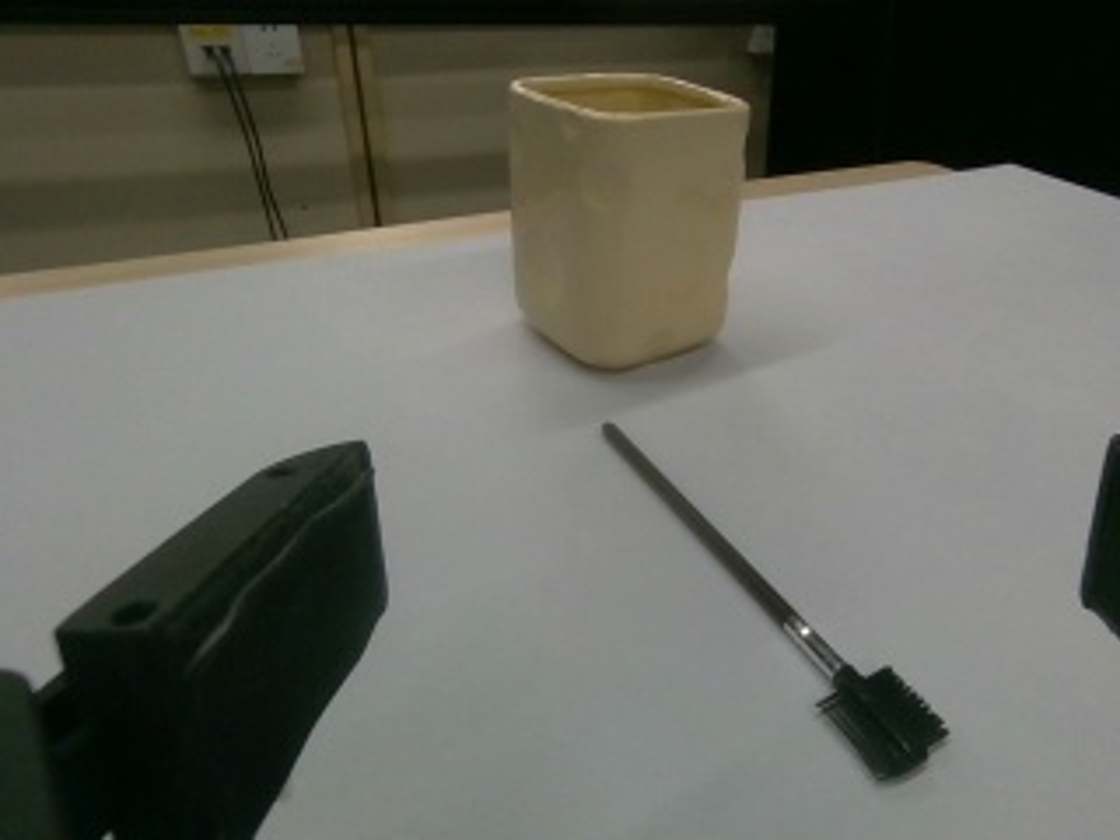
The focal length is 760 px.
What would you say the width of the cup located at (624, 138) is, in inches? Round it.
4 in
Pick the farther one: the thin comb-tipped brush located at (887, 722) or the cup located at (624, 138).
The cup
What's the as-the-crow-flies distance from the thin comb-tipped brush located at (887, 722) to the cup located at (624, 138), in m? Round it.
0.21 m
